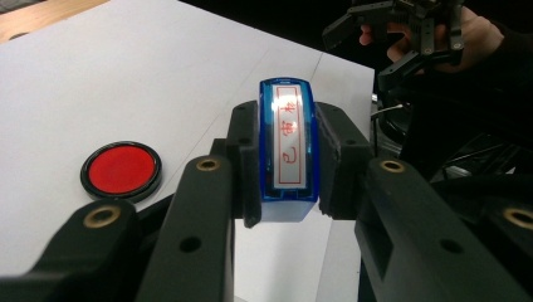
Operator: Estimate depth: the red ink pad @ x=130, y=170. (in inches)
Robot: roughly 10.1 inches
